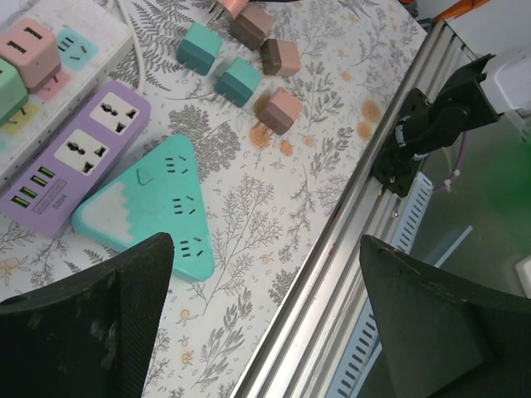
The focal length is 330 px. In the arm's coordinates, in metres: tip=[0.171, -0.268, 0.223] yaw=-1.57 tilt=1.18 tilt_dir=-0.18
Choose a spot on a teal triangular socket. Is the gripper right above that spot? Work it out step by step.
Teal triangular socket: at (153, 203)
Where the gripper would land: (190, 264)
Offset right in the picture ≈ -0.040 m
Offset up in the picture ≈ 0.054 m
Picture right, in the arm's axes = (cos(yaw), sin(yaw)) = (cos(-1.57), sin(-1.57)) = (0.001, -1.000)
Picture up, in the arm's axes = (-sin(yaw), cos(yaw)) = (1.000, 0.001)
Move = offset right · picture right + offset up · picture up = -0.040 · (0.001, -1.000) + 0.054 · (1.000, 0.001) = (0.054, 0.040) m
Target = tip + move = (0.171, -0.268) + (0.054, 0.040) = (0.225, -0.228) m
Distance to move = √(0.054² + 0.040²) = 0.067 m
Lined up (within 0.02 m)? 0.067 ≥ 0.02, so no
